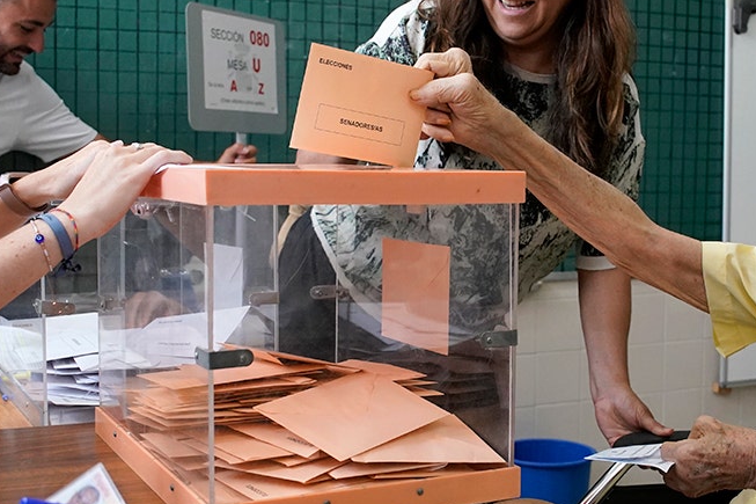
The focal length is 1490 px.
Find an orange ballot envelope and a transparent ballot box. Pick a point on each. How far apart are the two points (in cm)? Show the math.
Orange ballot envelope: at (359, 108), depth ≈ 141.4 cm
Transparent ballot box: at (312, 341), depth ≈ 153.6 cm
Difference across the image ≈ 23.4 cm
Depth difference = 153.6 - 141.4 = 12.2 cm
Straight-line distance = sqrt(difference across the image^2 + depth difference^2) = sqrt(23.4^2 + 12.2^2) = 26.4 cm
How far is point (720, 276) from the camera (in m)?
1.84
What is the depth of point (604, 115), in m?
1.90
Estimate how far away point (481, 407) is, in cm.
148.1
